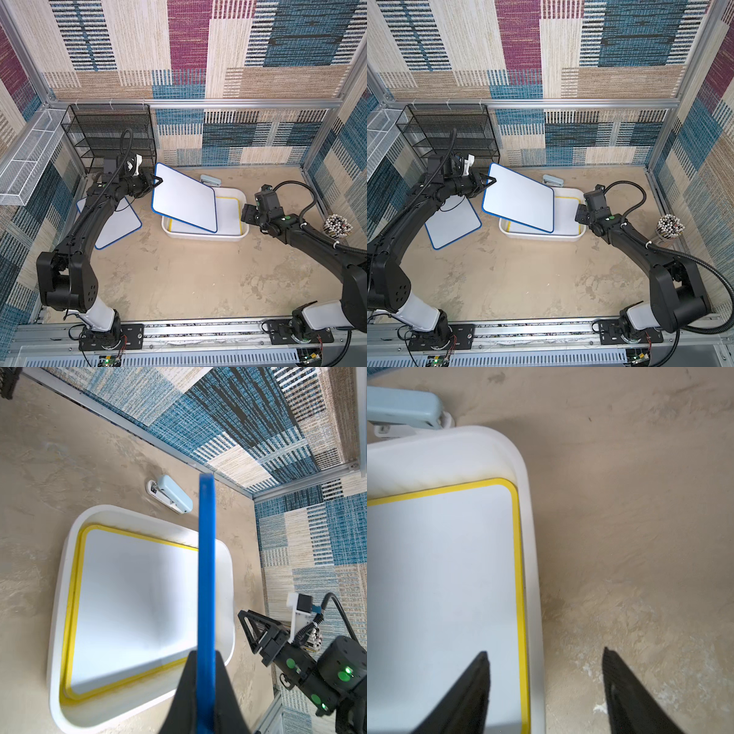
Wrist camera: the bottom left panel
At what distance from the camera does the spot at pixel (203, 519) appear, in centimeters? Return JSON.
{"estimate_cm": 7.5}
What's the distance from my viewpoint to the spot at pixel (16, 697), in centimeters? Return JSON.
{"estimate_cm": 25.5}
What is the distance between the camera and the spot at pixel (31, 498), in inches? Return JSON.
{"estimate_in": 11.2}
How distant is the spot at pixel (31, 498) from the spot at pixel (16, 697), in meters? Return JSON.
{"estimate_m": 0.216}
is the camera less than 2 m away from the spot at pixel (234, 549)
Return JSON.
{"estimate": true}
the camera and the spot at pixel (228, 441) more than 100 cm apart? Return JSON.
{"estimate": false}
